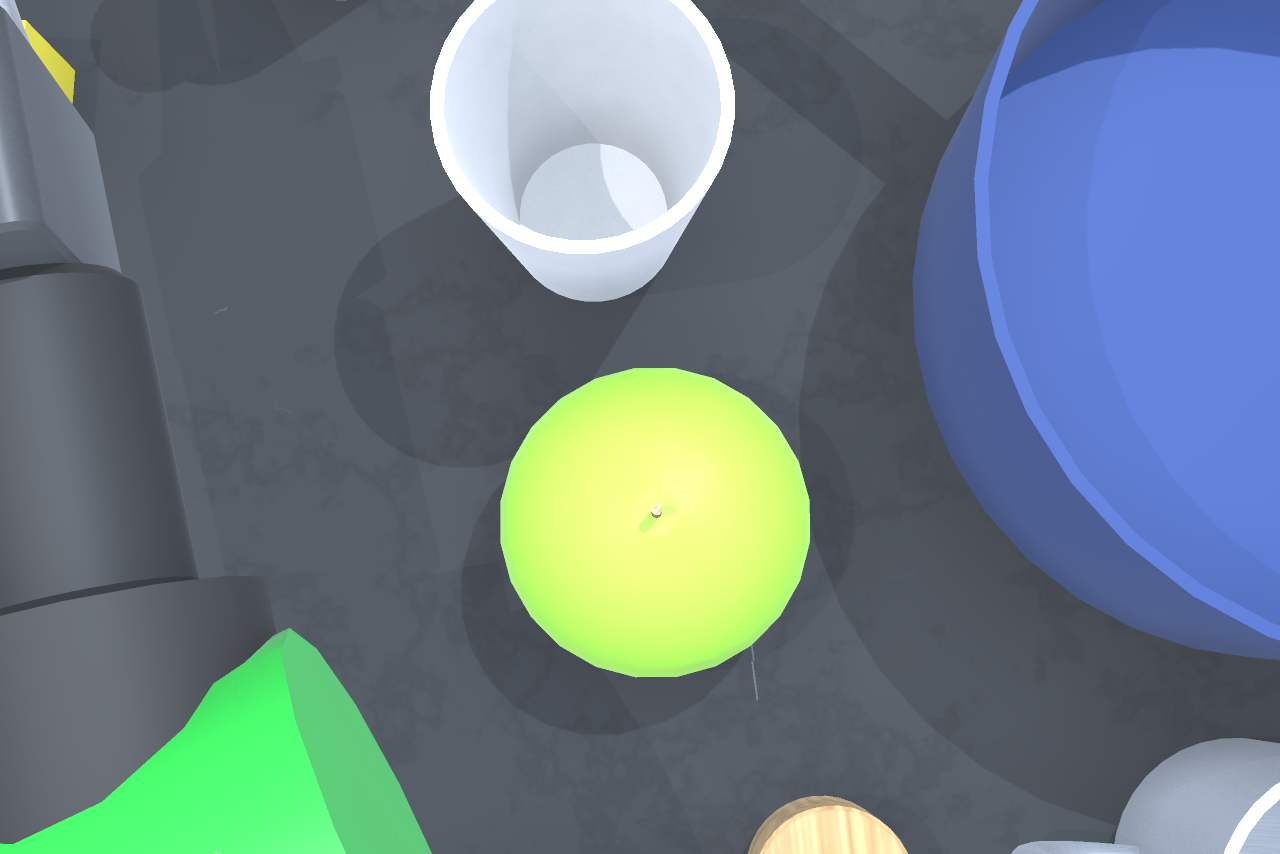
Which of the cup at (583, 132) and the spot at pixel (595, 0) is the camera farther from?

The cup at (583, 132)

How far is the spot at pixel (1138, 61) from where the picture was taken? Report lengths in cm. No need to be exact.

53 cm

quick q: the spot at pixel (793, 523) under 82 cm from the cam? Reply YES or NO.

YES

distance camera the spot at pixel (987, 242)
Report lengths in cm. No need to be exact.

42 cm

am i right that the spot at pixel (944, 526) is further from camera than the spot at pixel (988, 93)
Reply YES or NO.

YES

